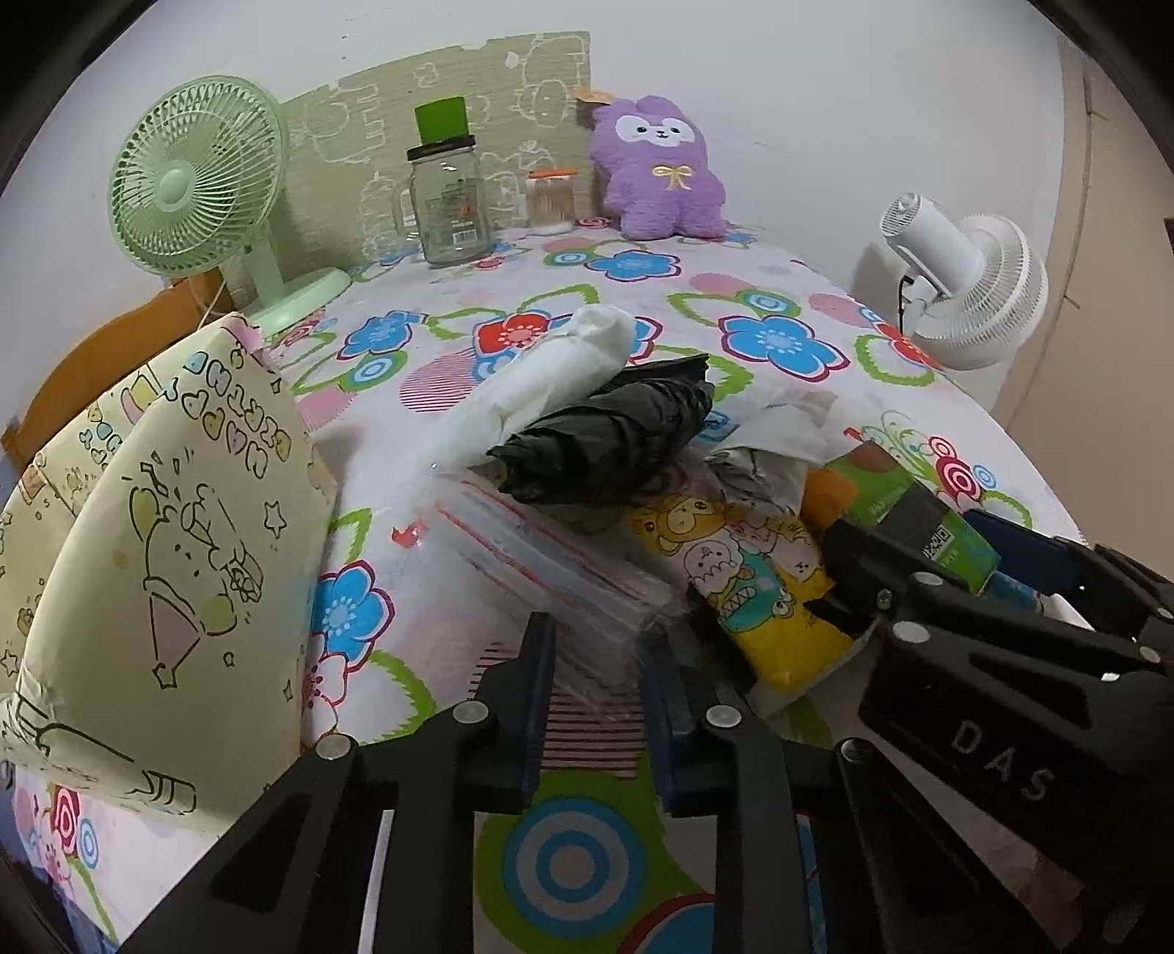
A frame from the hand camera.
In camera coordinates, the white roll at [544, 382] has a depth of 14 centimetres.
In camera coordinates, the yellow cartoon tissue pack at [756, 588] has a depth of 11 centimetres.
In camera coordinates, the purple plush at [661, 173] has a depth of 37 centimetres.
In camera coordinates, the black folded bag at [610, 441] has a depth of 12 centimetres.
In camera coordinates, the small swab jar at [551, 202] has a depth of 43 centimetres.
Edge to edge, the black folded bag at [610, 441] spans 3 centimetres.
